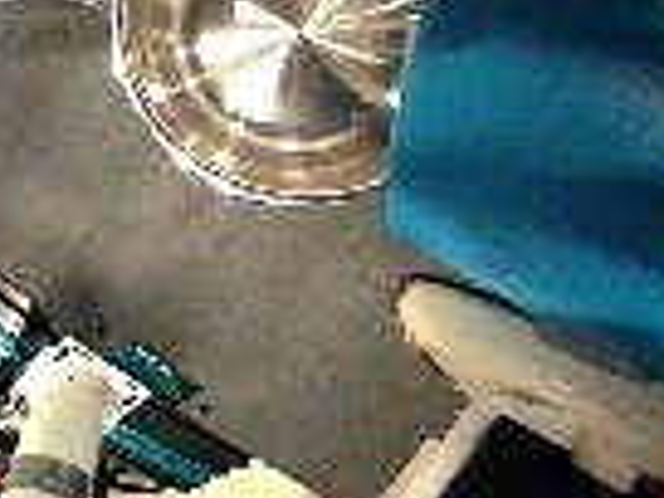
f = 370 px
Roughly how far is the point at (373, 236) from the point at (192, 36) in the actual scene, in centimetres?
19.9cm.
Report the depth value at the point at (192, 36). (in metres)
0.183m.
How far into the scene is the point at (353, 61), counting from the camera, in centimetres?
20.5cm.
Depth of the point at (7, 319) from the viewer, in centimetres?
34.1cm.
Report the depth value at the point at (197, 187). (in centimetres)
27.0cm.
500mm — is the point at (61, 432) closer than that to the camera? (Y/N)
Y.
